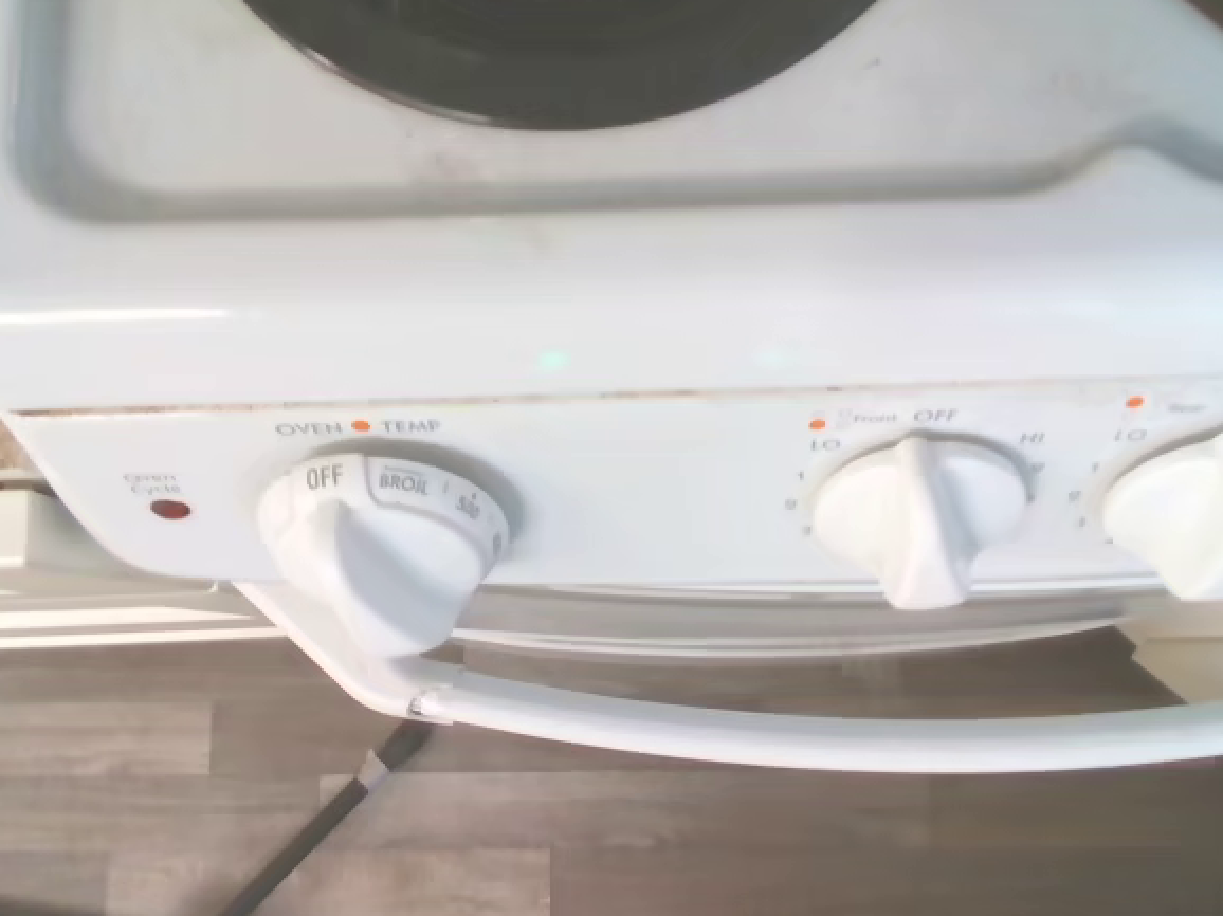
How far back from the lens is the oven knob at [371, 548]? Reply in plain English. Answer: The camera sees the oven knob at [371, 548] at a depth of 29.0 cm.
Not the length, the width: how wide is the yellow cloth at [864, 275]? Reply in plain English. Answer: I don't see the yellow cloth anywhere in the frame.
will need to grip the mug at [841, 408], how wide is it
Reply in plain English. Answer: I don't see any mug in this image.
